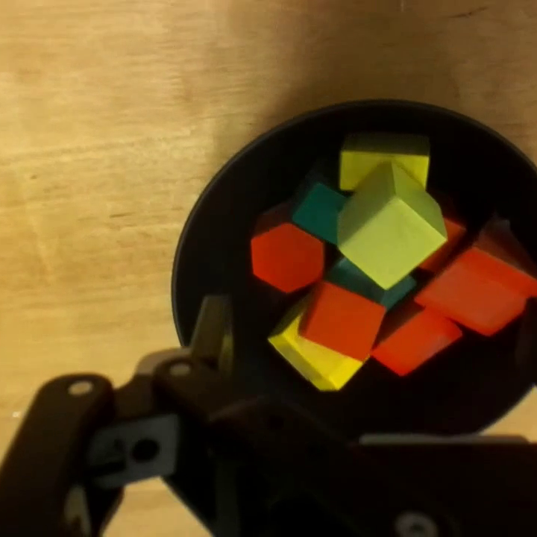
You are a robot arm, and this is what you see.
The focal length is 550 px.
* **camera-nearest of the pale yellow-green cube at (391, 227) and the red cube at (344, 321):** the pale yellow-green cube
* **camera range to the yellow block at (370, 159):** 9 inches
